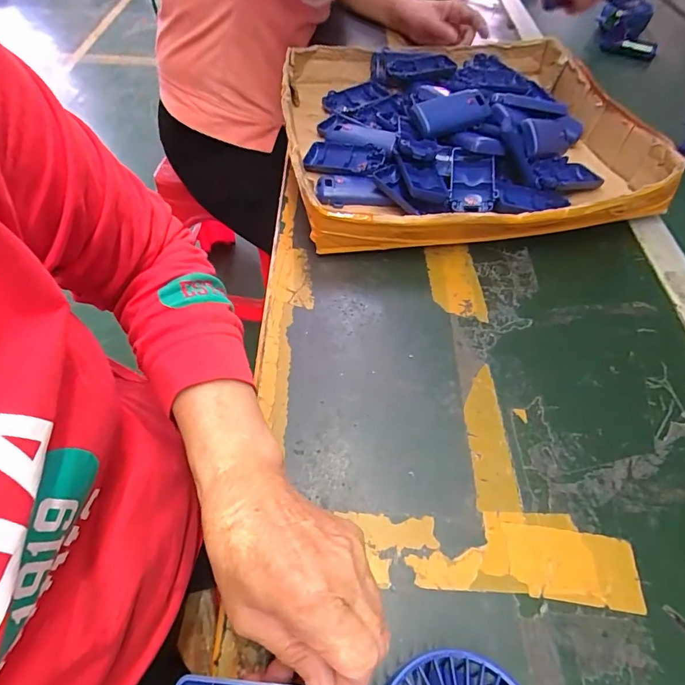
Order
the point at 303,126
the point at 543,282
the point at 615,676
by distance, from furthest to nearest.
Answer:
the point at 303,126
the point at 543,282
the point at 615,676

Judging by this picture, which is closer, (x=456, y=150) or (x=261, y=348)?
(x=261, y=348)

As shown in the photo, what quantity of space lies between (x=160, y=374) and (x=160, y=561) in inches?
5.42

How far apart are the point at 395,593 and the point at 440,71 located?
2.031 ft

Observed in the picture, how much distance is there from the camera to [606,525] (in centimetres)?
30.4

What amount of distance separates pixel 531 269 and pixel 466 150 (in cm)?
15.1

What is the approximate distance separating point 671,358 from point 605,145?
0.963ft

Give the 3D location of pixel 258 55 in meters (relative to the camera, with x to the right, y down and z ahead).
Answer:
(-0.136, -0.463, 0.709)

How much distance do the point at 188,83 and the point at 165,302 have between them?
58.9 centimetres

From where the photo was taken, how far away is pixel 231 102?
2.325ft

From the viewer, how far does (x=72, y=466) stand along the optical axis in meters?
0.217

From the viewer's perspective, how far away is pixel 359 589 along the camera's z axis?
213 millimetres

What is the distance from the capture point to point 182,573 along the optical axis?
336 millimetres

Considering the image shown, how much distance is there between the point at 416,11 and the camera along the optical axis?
67.4 centimetres

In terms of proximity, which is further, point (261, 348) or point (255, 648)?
point (261, 348)

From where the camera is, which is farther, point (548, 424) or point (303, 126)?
point (303, 126)

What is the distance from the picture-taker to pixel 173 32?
65.6 cm

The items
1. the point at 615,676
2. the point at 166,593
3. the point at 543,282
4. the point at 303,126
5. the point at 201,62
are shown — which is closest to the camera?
the point at 615,676

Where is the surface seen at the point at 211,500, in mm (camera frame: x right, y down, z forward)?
(-71, 86, 236)

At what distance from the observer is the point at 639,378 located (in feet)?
1.232

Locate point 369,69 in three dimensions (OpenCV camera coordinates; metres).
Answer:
(0.037, -0.372, 0.598)

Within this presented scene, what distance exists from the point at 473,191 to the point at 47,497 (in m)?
0.449

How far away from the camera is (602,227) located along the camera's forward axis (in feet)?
1.564
